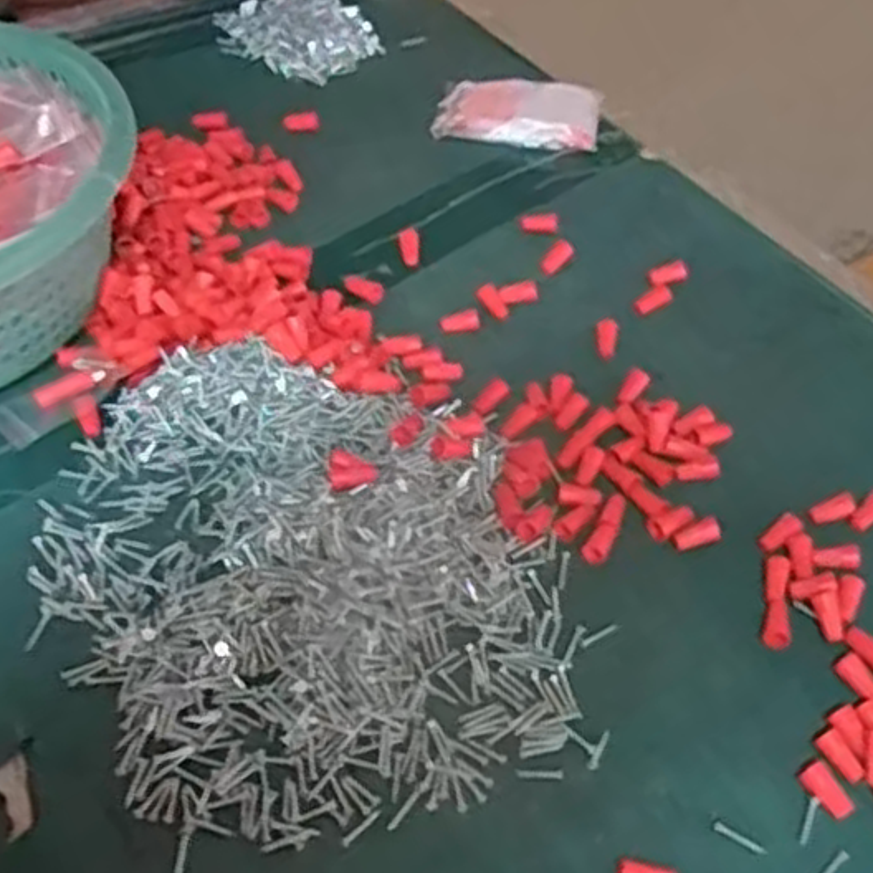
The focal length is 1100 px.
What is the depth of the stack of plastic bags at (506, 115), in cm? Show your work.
Endpoints: (438, 108), (599, 121)
True size ≈ 11.3 cm
Size in pixels = √((599 - 438)² + (121 - 108)²) = 162 px
Distance = focal length × true size / size in pixels = 1100 × 11.3 / 162 = 76.7 cm
